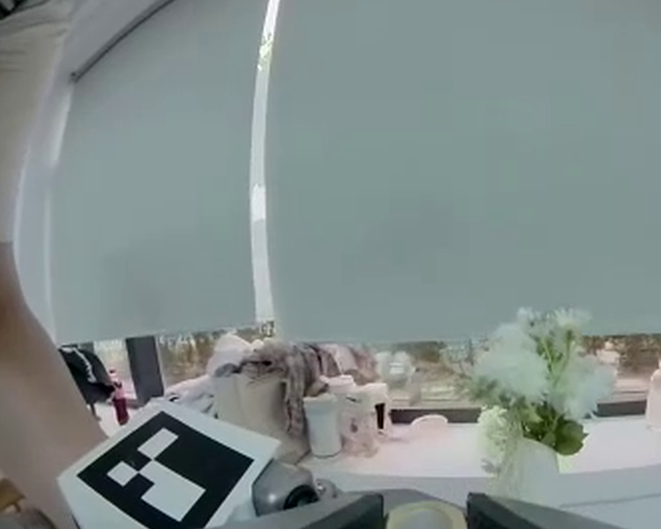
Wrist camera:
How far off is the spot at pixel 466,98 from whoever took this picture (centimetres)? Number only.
87.4
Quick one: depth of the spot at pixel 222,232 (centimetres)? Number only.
119.9
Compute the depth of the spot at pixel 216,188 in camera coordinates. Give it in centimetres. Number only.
123.7
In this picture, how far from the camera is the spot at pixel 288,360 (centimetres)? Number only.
89.4
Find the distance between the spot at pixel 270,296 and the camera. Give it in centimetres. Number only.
109.1
